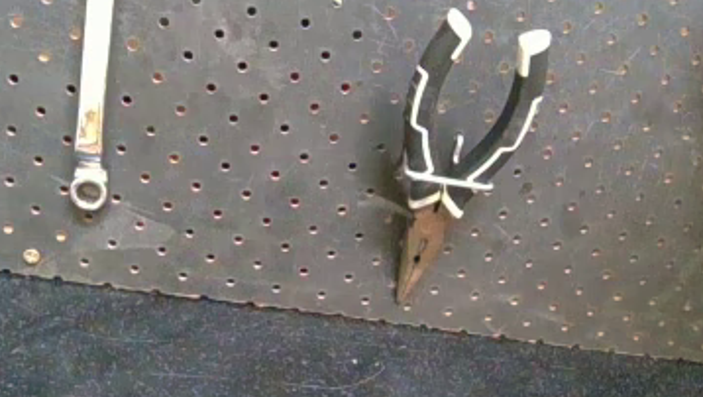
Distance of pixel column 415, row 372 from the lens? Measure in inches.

~13.9 inches

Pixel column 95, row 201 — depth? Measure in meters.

~0.327 meters

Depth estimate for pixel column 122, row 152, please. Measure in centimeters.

~32.2 centimeters

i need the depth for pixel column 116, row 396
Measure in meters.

~0.285 meters

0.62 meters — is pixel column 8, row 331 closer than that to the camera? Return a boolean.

true

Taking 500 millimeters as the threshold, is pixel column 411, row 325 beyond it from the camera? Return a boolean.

false

